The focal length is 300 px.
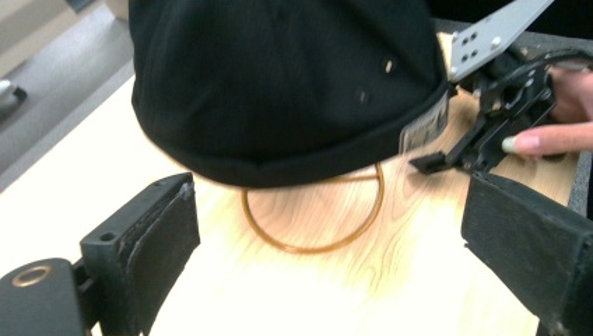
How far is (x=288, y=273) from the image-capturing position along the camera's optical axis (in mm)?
295

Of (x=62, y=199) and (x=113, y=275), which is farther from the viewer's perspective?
(x=62, y=199)

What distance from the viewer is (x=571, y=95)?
25.7cm

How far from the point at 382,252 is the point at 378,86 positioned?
0.19 m

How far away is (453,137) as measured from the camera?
0.34 metres

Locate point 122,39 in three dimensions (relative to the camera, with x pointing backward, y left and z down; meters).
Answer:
(-1.657, 0.959, -0.706)

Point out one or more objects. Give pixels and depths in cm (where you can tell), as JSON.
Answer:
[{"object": "ring", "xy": [315, 231]}, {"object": "cap", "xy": [280, 84]}, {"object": "small label", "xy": [423, 126], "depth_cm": 16.0}]

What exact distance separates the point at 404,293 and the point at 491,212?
21.4cm

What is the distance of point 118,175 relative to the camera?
1.301 feet

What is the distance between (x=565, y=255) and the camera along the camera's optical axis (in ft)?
0.21

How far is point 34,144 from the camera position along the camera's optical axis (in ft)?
4.38

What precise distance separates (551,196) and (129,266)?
36.0 cm

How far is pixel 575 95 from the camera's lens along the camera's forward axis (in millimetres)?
254

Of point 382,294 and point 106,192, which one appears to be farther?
point 106,192

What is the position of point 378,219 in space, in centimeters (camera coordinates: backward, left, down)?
(-30.8, -8.3, 5.1)

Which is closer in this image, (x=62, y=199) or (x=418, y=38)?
(x=418, y=38)

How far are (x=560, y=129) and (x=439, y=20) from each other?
118.5 centimetres

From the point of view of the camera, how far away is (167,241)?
7.8 centimetres
